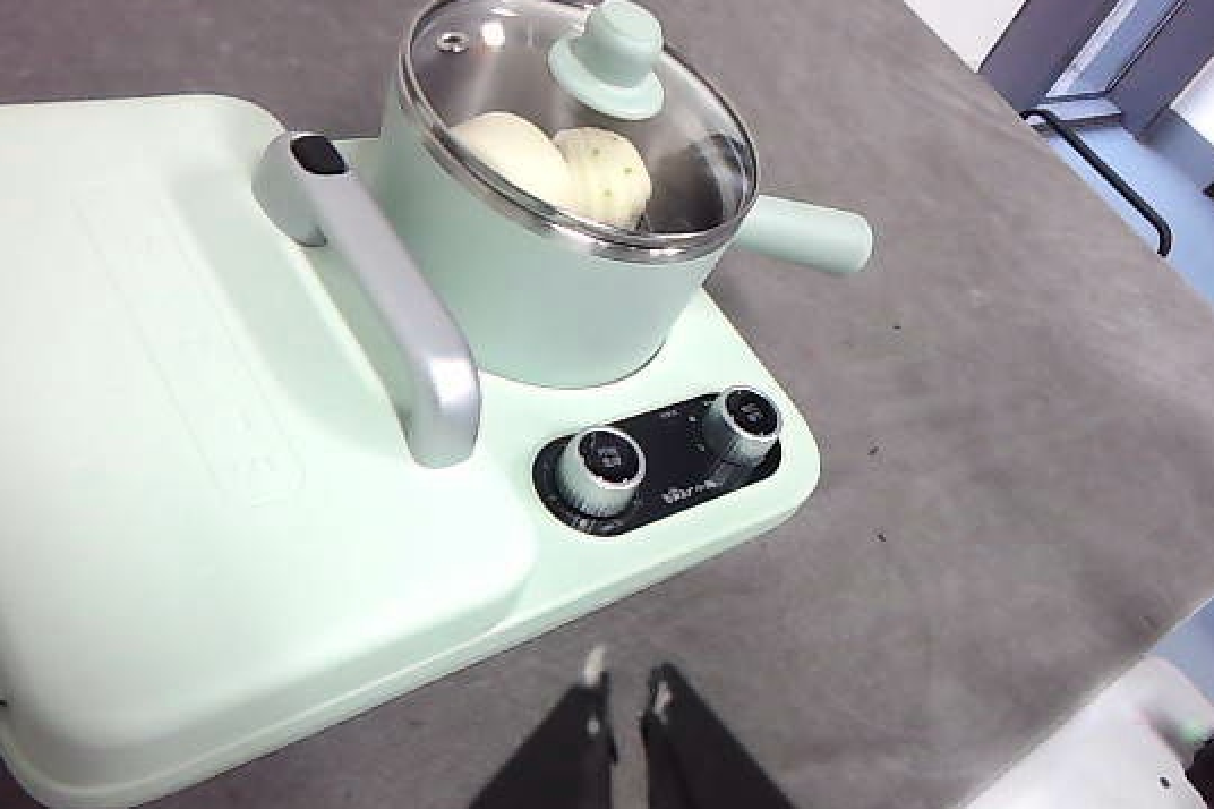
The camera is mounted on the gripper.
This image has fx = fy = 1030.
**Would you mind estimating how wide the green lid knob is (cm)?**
4.2

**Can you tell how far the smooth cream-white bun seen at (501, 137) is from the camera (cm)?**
41.5

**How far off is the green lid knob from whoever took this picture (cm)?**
40.0

